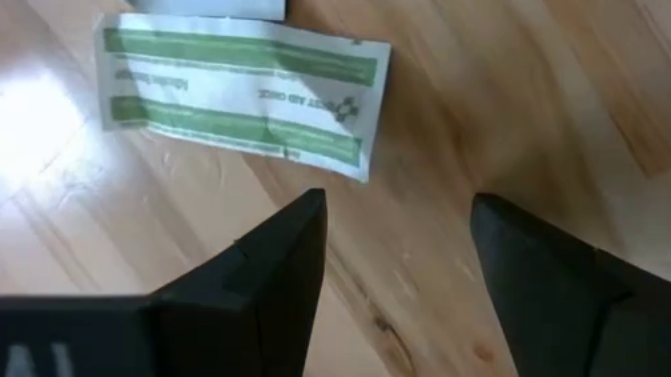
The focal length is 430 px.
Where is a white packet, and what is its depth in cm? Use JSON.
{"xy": [252, 85], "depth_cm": 10.6}
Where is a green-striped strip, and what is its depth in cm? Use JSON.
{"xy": [266, 131], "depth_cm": 10.9}
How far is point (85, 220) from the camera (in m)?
0.142
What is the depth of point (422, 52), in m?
0.094
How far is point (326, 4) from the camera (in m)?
0.096
